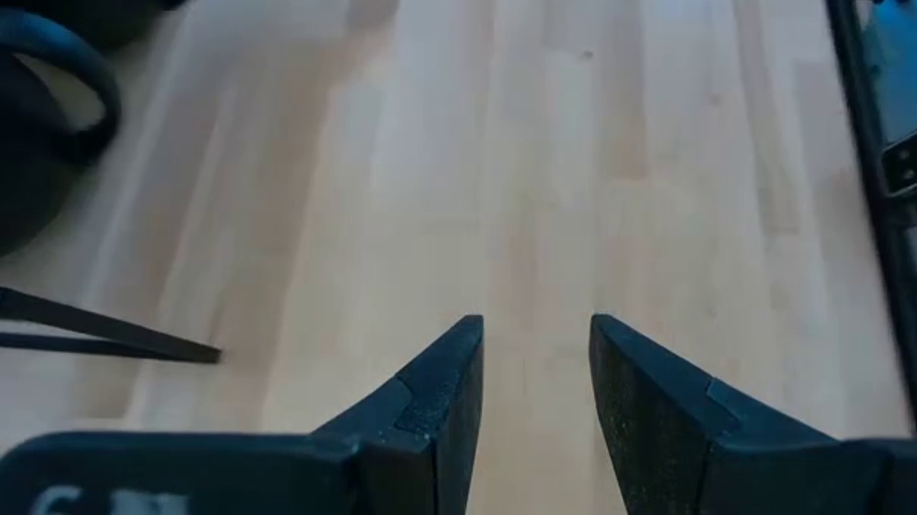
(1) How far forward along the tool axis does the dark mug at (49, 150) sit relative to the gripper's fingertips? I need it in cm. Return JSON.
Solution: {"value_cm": 11.1}
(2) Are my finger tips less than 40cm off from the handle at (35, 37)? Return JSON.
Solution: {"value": true}
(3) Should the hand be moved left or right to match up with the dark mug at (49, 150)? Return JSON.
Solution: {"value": "left"}
